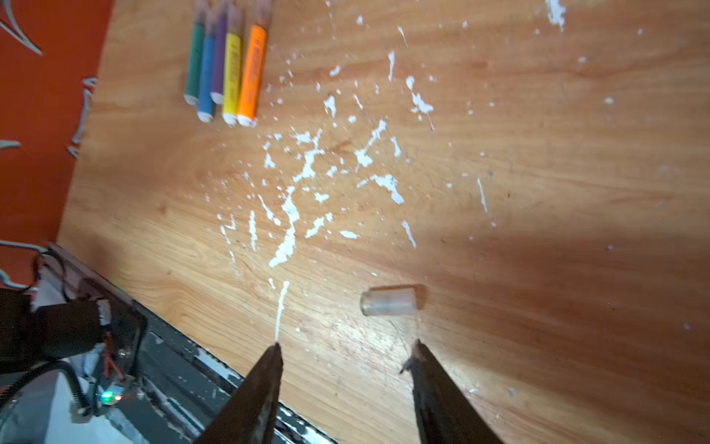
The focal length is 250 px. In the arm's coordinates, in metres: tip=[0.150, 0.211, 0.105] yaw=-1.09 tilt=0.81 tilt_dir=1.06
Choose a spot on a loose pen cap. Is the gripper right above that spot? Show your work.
Loose pen cap: at (388, 302)
Spot straight below the gripper: (406, 316)
Offset right in the image: about -0.008 m
Offset up in the image: about 0.009 m
Image right, in the arm's axes = (cos(yaw), sin(yaw)) = (cos(-1.09), sin(-1.09)) = (0.462, -0.887)
Image up, in the arm's axes = (-sin(yaw), cos(yaw)) = (0.887, 0.462)
Move = offset right * image right + offset up * image up = -0.008 * (0.462, -0.887) + 0.009 * (0.887, 0.462) = (0.004, 0.011) m
Target = tip + move = (0.150, 0.211) + (0.004, 0.011) = (0.154, 0.222) m
Length of the move = sqrt(0.004^2 + 0.011^2) = 0.012 m
Lined up (within 0.02 m)? 0.012 < 0.02, so yes
